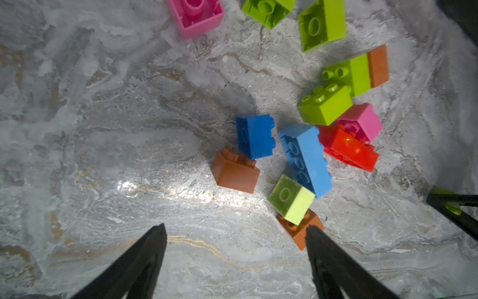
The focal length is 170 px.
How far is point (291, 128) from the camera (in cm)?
16.4
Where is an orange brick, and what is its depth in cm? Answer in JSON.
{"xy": [297, 230], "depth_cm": 16.2}
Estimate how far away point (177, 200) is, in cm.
15.4
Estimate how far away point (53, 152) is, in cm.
12.3
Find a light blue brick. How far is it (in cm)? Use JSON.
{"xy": [305, 157], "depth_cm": 14.7}
